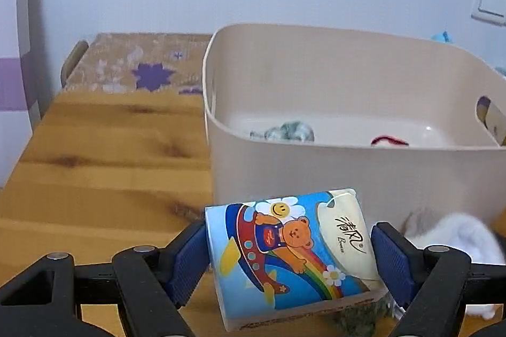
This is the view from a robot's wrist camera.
For the beige plastic bin at 360,87 to reach the cartoon tissue pack, which vertical direction in the image does it need to move? down
Would you say the cartoon tissue pack is wider than 14 centimeters? Yes or no? no
Must the beige plastic bin at 360,87 go left or right to be in the horizontal centre of the picture? left
Which is true of the cartoon tissue pack compared with the beige plastic bin at 360,87: it is farther from the camera, or it is closer to the camera? closer
